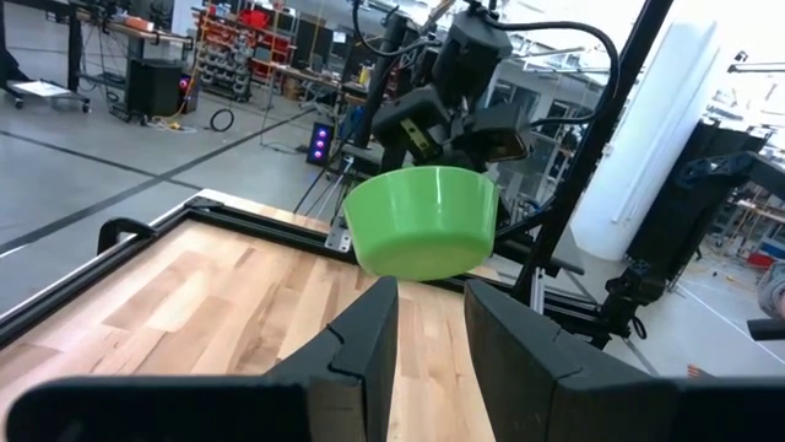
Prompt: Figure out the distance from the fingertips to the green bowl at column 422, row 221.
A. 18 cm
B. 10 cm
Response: B. 10 cm

